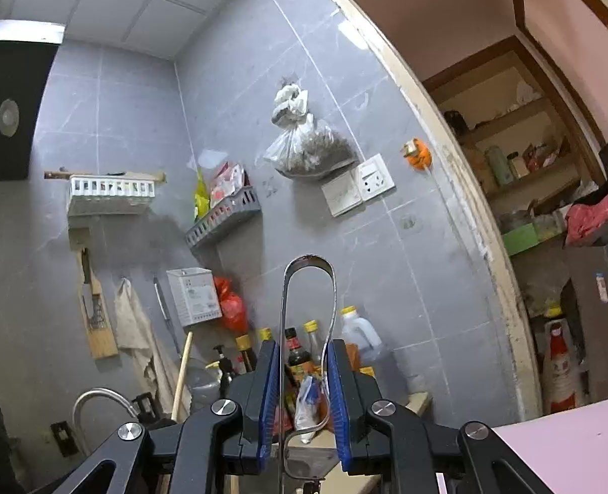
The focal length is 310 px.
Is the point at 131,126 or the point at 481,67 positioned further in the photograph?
the point at 481,67

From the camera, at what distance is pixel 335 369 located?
0.10 m

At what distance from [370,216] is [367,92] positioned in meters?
0.31

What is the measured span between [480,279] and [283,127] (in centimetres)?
58.2

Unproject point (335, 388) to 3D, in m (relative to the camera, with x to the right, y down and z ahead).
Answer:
(0.010, 0.045, 0.091)

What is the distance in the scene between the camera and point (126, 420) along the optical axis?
0.57 m

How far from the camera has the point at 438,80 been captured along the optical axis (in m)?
1.67

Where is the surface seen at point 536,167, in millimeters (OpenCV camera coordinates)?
(1373, -499, 1400)

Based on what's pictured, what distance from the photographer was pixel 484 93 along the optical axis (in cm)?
157.3

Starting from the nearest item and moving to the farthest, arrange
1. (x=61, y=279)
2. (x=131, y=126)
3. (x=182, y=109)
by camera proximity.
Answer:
(x=61, y=279) < (x=131, y=126) < (x=182, y=109)

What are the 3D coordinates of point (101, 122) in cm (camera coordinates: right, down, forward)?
(-68.9, -44.4, 83.1)

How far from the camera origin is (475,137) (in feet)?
5.36

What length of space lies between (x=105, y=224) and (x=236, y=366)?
1.794 feet

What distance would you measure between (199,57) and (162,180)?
69.0cm

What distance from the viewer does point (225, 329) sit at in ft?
2.94

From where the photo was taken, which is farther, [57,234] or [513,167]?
[513,167]

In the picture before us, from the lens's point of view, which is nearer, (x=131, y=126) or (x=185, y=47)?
(x=131, y=126)

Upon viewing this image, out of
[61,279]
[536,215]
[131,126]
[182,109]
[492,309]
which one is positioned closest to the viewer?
[492,309]

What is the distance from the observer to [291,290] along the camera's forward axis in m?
0.84

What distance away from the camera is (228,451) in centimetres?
6.4

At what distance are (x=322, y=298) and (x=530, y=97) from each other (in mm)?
1784

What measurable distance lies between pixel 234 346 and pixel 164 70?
123.9 centimetres

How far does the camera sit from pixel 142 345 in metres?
0.65
